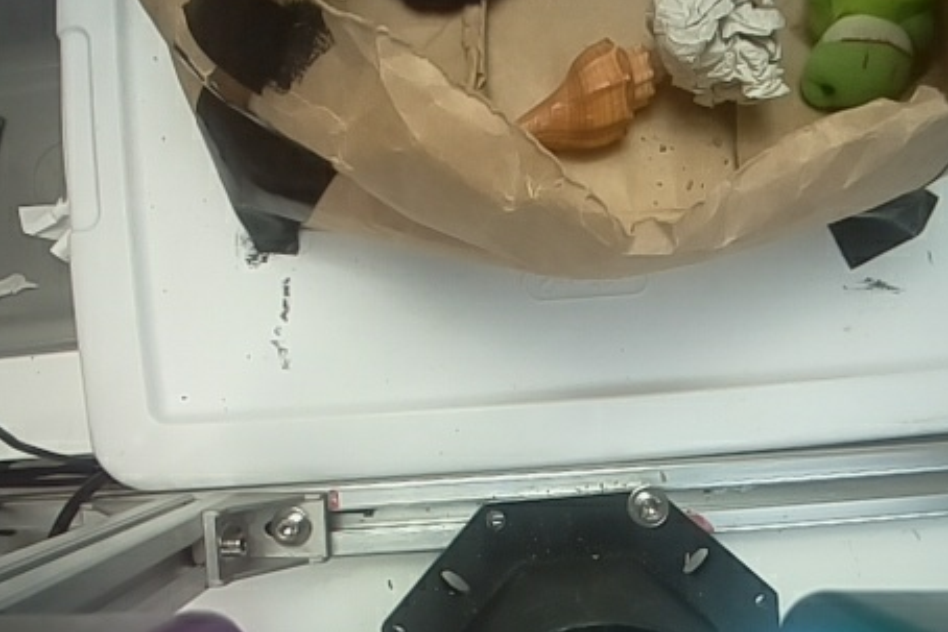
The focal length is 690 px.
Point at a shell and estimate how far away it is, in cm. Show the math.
Location: (591, 94)
Edge pixels: (569, 71), (629, 127)
Size in the image = √((629 − 569)² + (127 − 71)²) = 82 px
Physical size ≈ 3.0 cm
Depth = focal length × physical size ÷ size in the image = 690 × 3.0 ÷ 82 = 25.2 cm
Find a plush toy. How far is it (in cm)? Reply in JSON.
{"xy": [867, 15], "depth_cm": 24.1}
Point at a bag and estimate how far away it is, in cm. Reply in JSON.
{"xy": [485, 178], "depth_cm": 16.4}
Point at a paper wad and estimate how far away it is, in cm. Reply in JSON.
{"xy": [717, 23], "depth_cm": 22.9}
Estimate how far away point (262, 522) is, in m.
0.274
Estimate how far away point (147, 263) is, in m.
0.280
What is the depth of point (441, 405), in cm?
27.7
